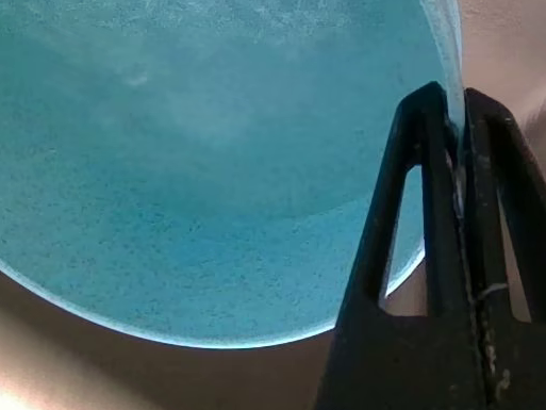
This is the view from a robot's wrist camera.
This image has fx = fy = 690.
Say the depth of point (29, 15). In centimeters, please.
Around 17.8 centimeters.

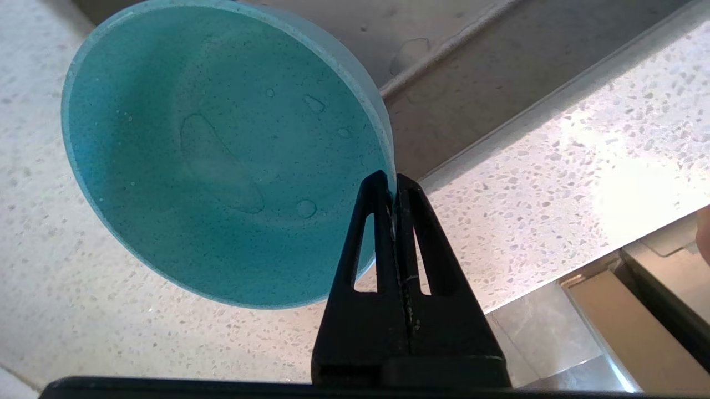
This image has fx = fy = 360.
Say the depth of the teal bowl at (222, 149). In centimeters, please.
Around 18.1 centimeters.

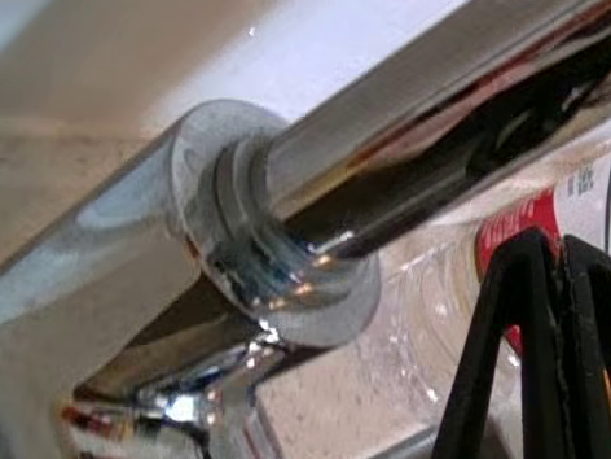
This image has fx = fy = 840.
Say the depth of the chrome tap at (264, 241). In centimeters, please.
Around 13.2 centimeters.

